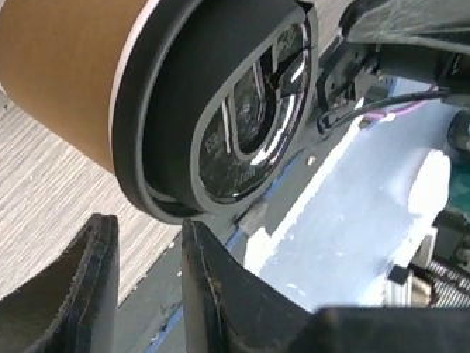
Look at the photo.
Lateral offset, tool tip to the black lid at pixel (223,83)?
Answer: About 20 mm right, I think.
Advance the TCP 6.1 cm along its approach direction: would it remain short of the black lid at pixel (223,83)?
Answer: No
